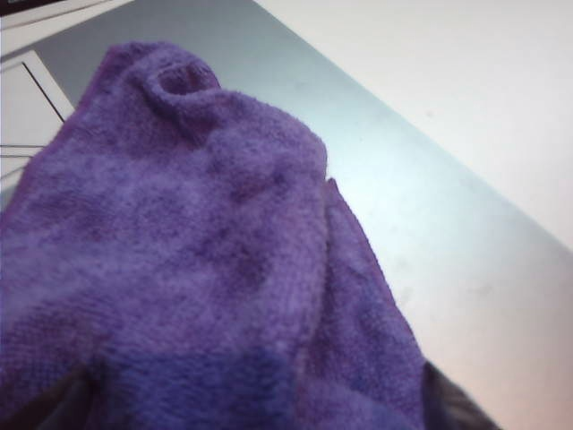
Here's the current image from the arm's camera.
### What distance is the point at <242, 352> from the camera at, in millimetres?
114 millimetres

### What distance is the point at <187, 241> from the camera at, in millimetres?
150 millimetres

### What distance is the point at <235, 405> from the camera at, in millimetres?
107 millimetres

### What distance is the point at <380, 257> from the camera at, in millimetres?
175 millimetres

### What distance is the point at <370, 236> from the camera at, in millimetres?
180 millimetres

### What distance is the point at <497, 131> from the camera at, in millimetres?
239 millimetres

